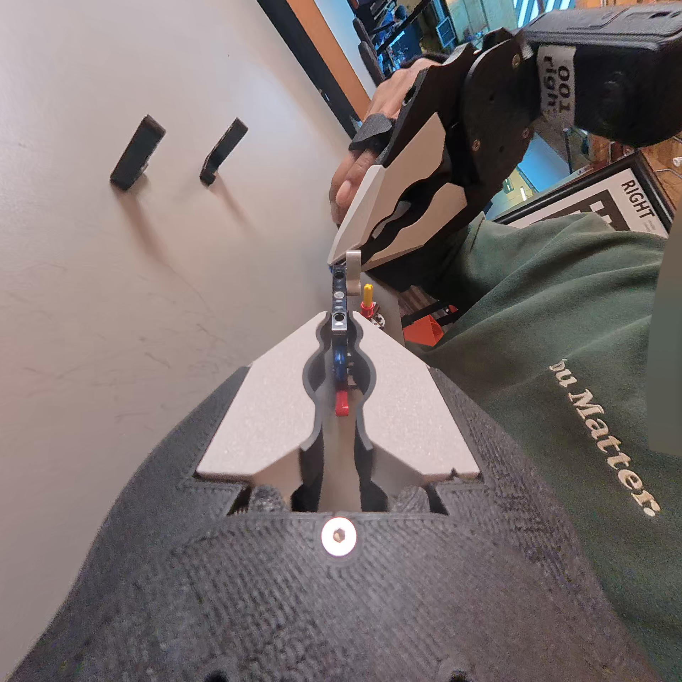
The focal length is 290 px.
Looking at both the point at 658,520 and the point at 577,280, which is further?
the point at 577,280

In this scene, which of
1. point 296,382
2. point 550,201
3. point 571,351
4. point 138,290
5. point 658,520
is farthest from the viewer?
point 550,201

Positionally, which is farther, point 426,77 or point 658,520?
point 658,520

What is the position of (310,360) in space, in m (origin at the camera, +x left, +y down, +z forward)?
(0.011, 0.007, 0.099)

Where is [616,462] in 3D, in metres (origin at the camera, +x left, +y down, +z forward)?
(-0.189, 0.083, 0.197)

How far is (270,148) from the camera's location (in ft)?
0.927

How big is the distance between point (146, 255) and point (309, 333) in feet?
0.309

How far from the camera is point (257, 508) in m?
0.057

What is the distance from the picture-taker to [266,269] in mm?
207

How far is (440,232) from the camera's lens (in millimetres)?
201

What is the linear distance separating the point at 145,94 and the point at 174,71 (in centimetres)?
5.4

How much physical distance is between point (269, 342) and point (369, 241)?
9.0 centimetres

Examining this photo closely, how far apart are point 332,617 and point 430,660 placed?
0.045ft

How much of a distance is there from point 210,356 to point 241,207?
0.125m

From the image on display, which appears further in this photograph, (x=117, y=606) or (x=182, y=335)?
(x=182, y=335)

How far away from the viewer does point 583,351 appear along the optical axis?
0.783 ft

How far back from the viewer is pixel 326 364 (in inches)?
8.46

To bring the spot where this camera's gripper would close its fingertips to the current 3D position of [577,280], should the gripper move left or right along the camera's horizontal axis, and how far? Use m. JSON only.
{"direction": "right", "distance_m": 0.231}

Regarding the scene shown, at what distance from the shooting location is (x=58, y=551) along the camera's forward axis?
83mm

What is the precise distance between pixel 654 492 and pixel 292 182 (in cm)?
37.6

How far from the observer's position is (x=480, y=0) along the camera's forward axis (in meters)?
4.379

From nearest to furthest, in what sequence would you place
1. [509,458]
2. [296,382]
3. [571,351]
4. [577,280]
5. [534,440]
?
[509,458] < [296,382] < [534,440] < [571,351] < [577,280]

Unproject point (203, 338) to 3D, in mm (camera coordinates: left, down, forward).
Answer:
(70, -1, 146)

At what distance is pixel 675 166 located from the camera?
374.3cm

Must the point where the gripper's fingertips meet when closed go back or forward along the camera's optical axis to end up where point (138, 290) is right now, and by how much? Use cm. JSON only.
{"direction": "back", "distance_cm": 2.3}

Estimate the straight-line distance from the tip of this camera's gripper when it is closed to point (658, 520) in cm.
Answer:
23.1

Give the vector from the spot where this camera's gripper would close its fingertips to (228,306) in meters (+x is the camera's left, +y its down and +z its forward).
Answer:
(0.066, -0.006, 0.014)
